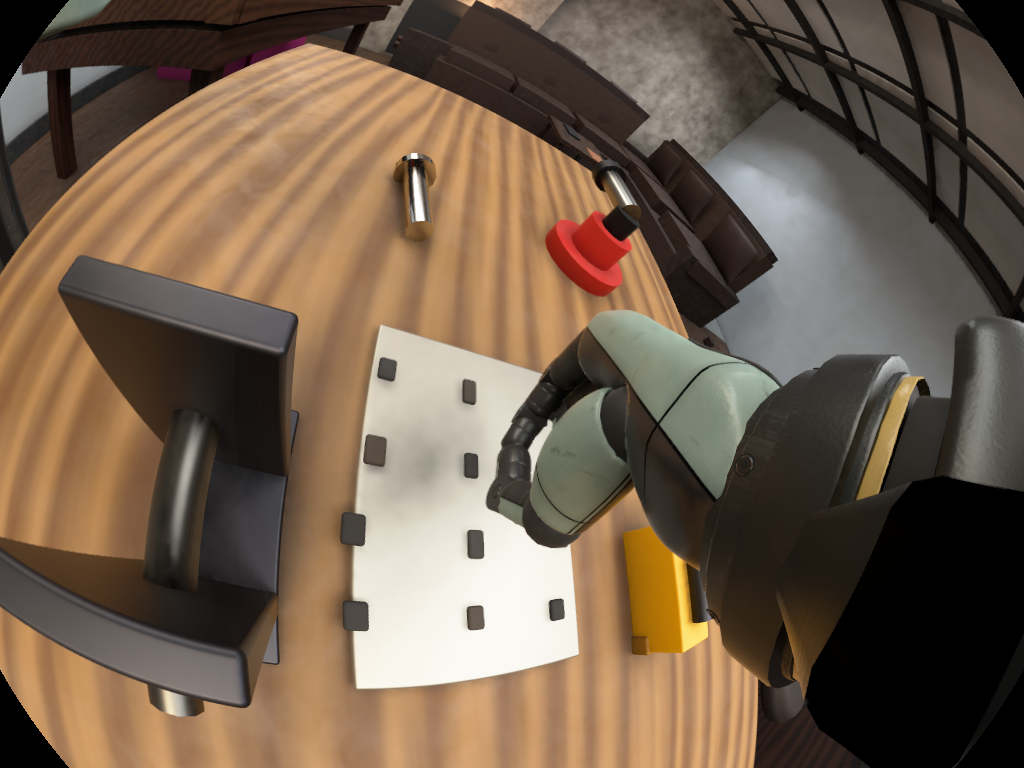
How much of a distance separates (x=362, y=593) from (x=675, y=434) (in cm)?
15.5

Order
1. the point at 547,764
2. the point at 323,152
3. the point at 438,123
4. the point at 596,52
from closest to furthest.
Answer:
the point at 547,764, the point at 323,152, the point at 438,123, the point at 596,52

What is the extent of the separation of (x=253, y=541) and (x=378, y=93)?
1.915 ft

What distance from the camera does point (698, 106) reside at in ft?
11.279

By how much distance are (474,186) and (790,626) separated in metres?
0.444

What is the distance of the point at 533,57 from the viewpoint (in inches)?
105.07

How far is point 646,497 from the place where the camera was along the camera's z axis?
71 millimetres

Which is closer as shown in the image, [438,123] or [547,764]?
[547,764]

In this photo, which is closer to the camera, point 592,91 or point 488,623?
point 488,623

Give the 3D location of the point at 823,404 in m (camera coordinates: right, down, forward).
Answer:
(0.044, 0.003, 0.036)

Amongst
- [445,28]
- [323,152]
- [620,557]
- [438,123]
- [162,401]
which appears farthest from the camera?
[445,28]

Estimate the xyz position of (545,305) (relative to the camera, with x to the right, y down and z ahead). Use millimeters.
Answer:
(32, -76, 334)

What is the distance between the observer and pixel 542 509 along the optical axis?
104 millimetres

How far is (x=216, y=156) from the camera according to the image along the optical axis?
0.187 meters

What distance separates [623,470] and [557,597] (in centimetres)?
15.3

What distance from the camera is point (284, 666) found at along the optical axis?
0.101 metres

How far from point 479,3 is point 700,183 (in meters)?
3.090

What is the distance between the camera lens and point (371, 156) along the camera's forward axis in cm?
29.8

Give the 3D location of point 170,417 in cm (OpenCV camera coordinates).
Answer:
(-12.1, 1.2, 8.3)

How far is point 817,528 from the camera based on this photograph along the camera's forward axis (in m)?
0.022

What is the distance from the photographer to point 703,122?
365.0 cm

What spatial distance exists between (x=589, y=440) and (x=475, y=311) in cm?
20.6

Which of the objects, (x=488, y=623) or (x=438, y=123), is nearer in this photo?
(x=488, y=623)
